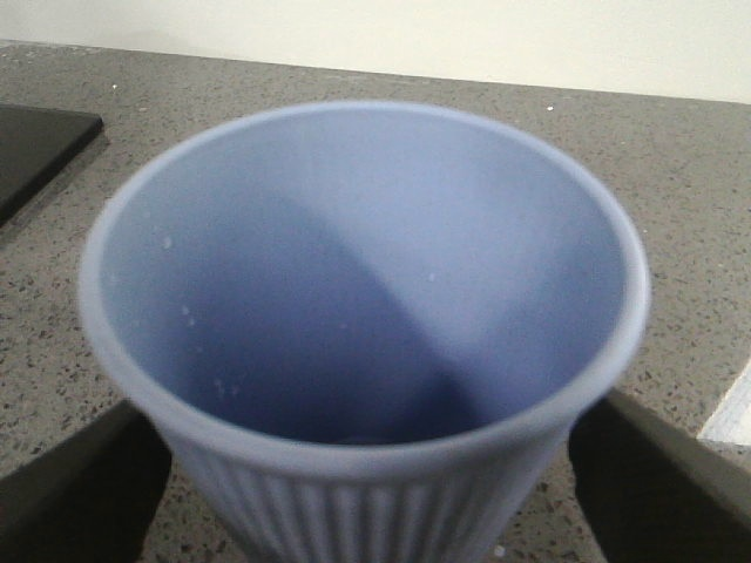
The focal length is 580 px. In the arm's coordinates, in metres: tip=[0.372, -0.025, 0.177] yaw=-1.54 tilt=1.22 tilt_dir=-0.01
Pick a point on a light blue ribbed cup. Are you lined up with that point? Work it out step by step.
Light blue ribbed cup: pixel (365, 305)
Where the gripper would land if it went straight down: (369, 560)
Offset right in the image ≈ -0.005 m
Offset up in the image ≈ 0.026 m
Image right, in the arm's axes = (cos(yaw), sin(yaw)) = (cos(-1.54), sin(-1.54)) = (0.031, -1.000)
Image up, in the arm's axes = (-sin(yaw), cos(yaw)) = (1.000, 0.031)
Move = offset right × image right + offset up × image up = -0.005 × (0.031, -1.000) + 0.026 × (1.000, 0.031) = (0.026, 0.006) m
Goal = tip + move = (0.372, -0.025) + (0.026, 0.006) = (0.398, -0.019) m
Length of the move = √(0.026² + 0.006²) = 0.027 m
Lined up (within 0.02 m)? 0.027 ≥ 0.02, so no
